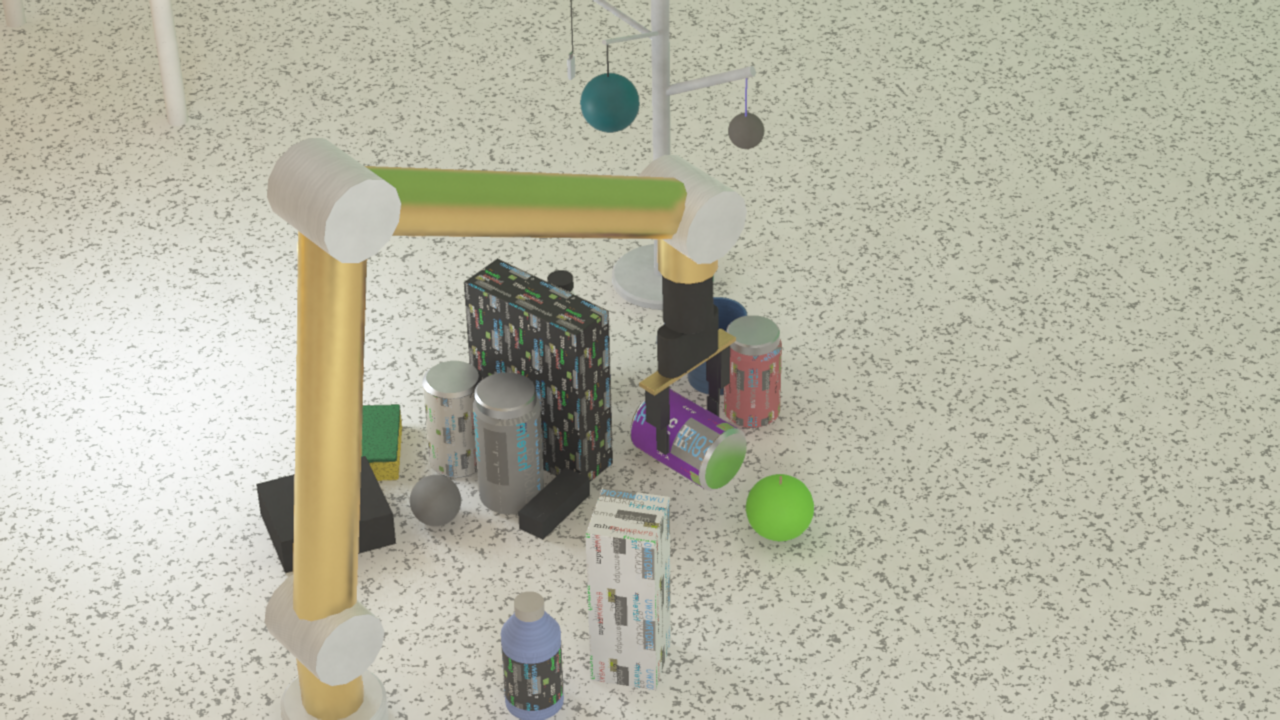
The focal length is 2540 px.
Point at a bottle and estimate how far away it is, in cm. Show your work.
Pixel: (532, 660)
Edges: (502, 657), (561, 654)
Apparent size = √((561 - 502)² + (657 - 654)²) = 59 px
Actual size ≈ 5.8 cm
Depth = focal length · actual size / apparent size = 2540 · 5.8 / 59 = 249.7 cm
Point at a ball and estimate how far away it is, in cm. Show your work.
Pixel: (610, 102)
Edges: (580, 103), (639, 103)
Apparent size = 639 - 580 = 59 px
Actual size ≈ 6.5 cm
Depth = focal length · actual size / apparent size = 2540 · 6.5 / 59 = 279.8 cm
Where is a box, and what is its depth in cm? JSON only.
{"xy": [550, 357], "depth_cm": 275.2}
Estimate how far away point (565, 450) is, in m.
2.821
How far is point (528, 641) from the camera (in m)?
2.501
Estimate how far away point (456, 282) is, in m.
3.150
